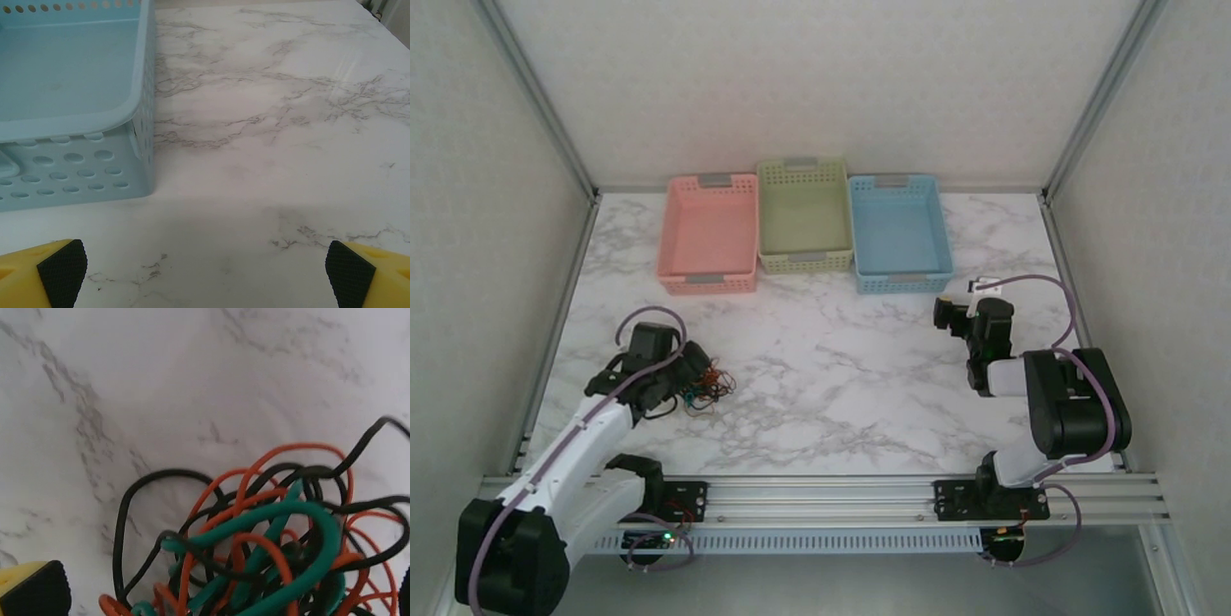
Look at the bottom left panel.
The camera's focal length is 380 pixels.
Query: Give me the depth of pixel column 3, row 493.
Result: Around 12.2cm.
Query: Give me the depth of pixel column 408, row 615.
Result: Around 8.8cm.
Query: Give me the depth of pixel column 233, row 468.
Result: Around 14.0cm.
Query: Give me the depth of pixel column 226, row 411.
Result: Around 13.8cm.
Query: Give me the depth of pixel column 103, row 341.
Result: Around 12.6cm.
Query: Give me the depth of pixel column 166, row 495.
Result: Around 13.5cm.
